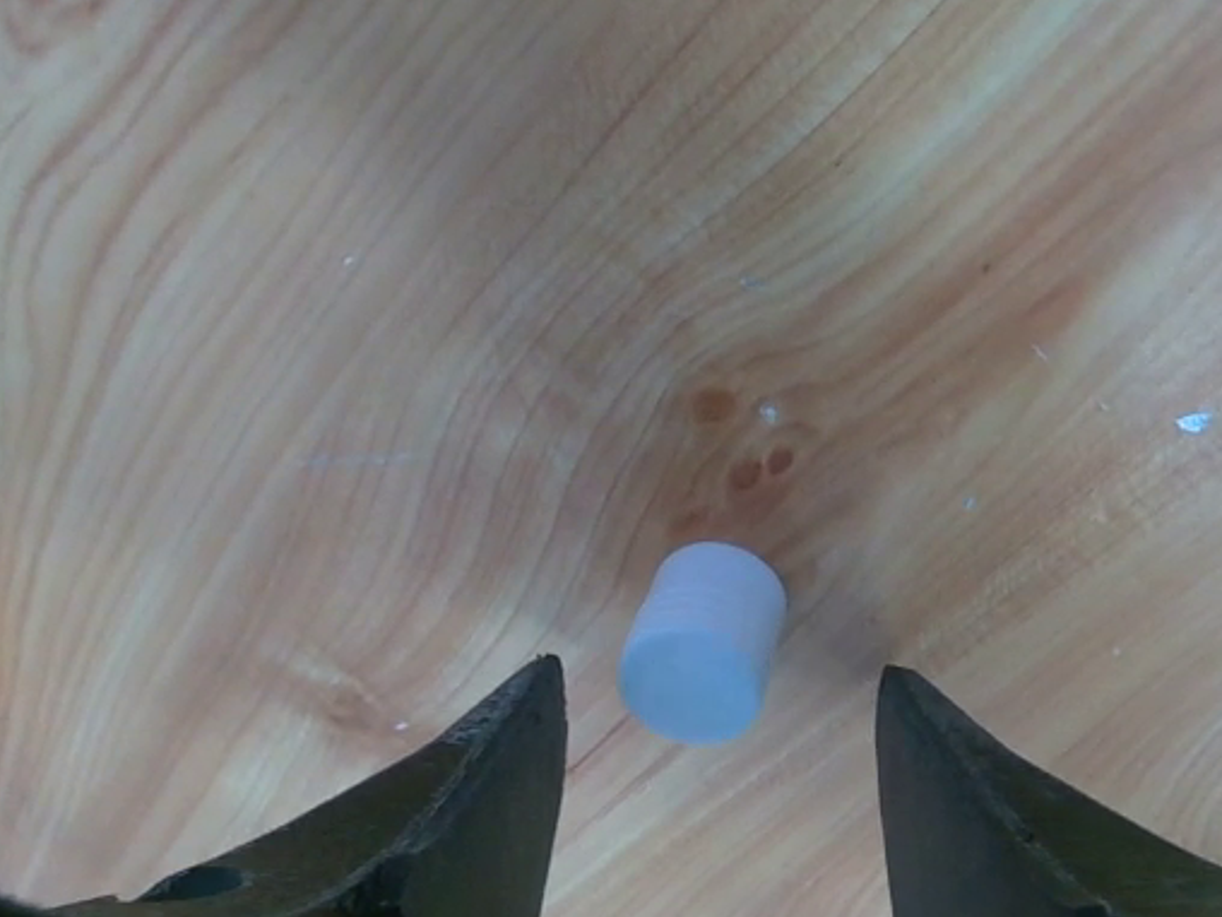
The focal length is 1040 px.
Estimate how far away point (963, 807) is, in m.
0.095
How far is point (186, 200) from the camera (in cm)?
13.1
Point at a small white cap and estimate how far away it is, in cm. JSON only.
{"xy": [708, 622], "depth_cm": 13.3}
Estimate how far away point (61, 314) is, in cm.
14.5
